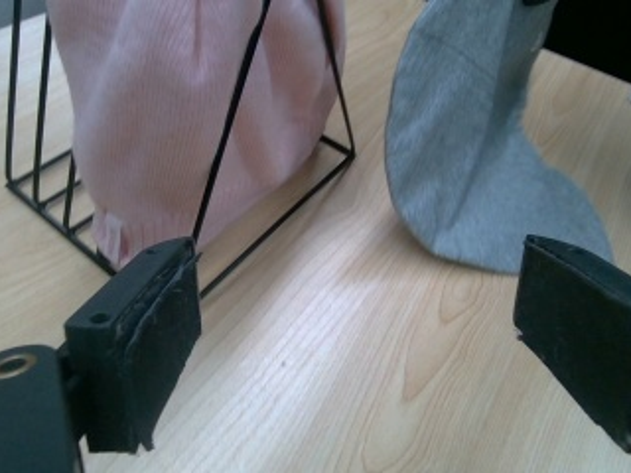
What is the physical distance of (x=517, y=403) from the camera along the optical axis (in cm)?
23.9

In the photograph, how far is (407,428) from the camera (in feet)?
0.74

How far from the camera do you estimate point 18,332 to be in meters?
0.23

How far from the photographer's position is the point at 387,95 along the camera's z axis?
403 millimetres

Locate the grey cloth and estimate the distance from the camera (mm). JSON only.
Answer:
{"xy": [474, 146], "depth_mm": 294}

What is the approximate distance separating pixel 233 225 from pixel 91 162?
4.50 inches

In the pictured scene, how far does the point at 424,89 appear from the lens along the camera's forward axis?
0.822 feet

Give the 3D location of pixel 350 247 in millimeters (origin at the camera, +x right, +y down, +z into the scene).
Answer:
(23, 7, 291)

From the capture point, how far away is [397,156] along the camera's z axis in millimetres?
254

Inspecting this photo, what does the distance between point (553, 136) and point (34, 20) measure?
50.6 centimetres

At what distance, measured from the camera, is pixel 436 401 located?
235mm

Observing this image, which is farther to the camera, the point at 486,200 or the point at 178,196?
the point at 486,200

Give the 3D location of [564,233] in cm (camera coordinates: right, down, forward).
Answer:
(18.5, -0.2, 31.7)

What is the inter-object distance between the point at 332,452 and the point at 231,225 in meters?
0.15

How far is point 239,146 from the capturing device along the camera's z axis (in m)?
0.21

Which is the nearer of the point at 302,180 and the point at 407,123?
the point at 407,123

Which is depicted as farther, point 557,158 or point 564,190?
point 557,158

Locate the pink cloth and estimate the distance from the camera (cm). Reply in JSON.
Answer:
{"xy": [180, 109], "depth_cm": 15.4}

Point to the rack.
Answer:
(229, 129)

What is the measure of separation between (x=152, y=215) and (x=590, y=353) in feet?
0.62
